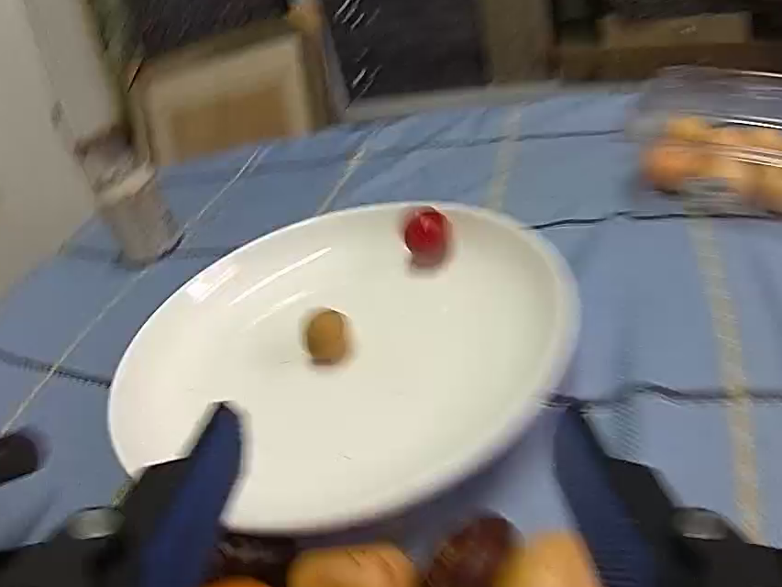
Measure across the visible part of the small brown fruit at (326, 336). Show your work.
Real span: about 3.2 cm
Edges: (326, 309), (326, 366)
Span in the image = 366 - 309 = 57 px
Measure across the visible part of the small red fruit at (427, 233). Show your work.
Real span: about 3.9 cm
Edges: (427, 207), (427, 268)
Span in the image = 268 - 207 = 61 px
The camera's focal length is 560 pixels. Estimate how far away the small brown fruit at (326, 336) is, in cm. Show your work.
Distance from the camera = focal length * real span / span in the image = 560 * 3.2 / 57 = 31.4 cm
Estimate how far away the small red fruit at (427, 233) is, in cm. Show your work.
Distance from the camera = focal length * real span / span in the image = 560 * 3.9 / 61 = 35.8 cm
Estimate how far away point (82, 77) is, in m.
1.403
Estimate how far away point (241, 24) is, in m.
1.439
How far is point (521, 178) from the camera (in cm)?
46.0
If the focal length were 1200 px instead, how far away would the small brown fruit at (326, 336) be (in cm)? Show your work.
Distance from the camera = focal length * real span / span in the image = 1200 * 3.2 / 57 = 67.4 cm
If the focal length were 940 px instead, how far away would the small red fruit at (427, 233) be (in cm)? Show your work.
Distance from the camera = focal length * real span / span in the image = 940 * 3.9 / 61 = 60.1 cm
